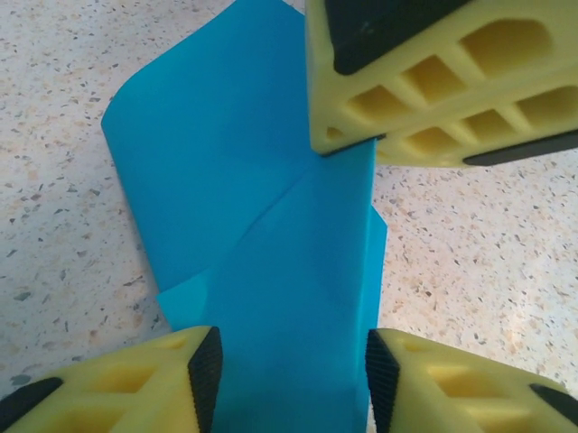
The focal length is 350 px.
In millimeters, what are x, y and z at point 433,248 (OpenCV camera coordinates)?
(62, 14, 150)

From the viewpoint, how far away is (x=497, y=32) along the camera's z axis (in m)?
0.053

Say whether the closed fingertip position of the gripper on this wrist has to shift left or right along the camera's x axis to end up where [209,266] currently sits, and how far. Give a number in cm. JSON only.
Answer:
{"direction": "left", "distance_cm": 2.8}

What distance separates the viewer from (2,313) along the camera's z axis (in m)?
0.110

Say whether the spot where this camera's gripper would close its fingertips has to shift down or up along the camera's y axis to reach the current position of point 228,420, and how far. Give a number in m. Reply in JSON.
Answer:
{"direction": "down", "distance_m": 0.023}

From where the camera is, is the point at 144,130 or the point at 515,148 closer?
the point at 515,148

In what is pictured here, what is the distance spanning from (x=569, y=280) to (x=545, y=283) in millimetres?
12

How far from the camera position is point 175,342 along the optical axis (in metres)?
0.080

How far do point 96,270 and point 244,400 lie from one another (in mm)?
69

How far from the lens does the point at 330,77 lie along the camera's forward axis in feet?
0.208

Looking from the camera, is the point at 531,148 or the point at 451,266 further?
the point at 451,266

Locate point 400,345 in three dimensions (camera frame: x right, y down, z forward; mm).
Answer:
(25, 29, 78)

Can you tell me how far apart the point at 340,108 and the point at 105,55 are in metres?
0.171

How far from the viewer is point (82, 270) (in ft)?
0.400

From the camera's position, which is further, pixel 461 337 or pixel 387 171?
pixel 387 171

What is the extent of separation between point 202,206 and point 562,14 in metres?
0.106

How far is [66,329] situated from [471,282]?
150 mm

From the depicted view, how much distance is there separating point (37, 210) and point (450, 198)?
176 millimetres

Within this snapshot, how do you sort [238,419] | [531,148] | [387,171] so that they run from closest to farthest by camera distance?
[531,148] < [238,419] < [387,171]

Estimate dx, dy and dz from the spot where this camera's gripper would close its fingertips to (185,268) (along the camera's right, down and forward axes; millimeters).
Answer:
(-37, -16, 28)

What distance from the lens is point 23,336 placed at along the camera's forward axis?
0.354 feet

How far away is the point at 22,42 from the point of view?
18.2 centimetres

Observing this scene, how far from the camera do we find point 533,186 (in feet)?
0.598

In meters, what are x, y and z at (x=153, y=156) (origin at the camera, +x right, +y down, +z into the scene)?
(-0.054, -0.024, 0.141)

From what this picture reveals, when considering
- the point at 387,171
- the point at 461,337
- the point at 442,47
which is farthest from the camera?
the point at 387,171

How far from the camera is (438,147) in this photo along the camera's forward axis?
82 millimetres

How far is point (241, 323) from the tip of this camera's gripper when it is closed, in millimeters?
19
